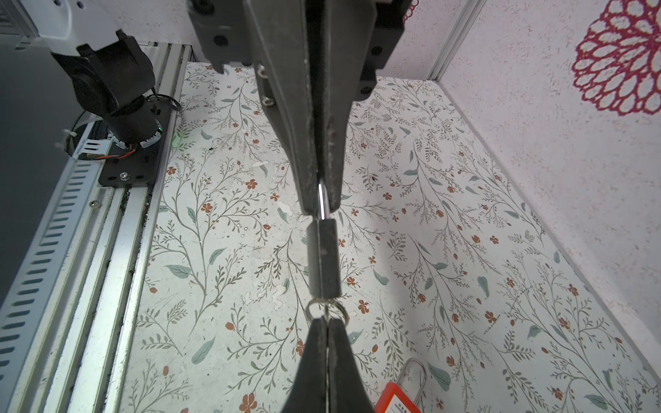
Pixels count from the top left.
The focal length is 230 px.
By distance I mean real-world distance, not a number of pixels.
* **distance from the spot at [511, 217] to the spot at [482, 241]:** 11.0 centimetres
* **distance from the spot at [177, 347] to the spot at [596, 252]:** 71.2 centimetres
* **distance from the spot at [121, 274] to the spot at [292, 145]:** 33.1 centimetres
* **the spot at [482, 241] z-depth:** 42.7 centimetres
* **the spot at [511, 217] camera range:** 47.6 centimetres
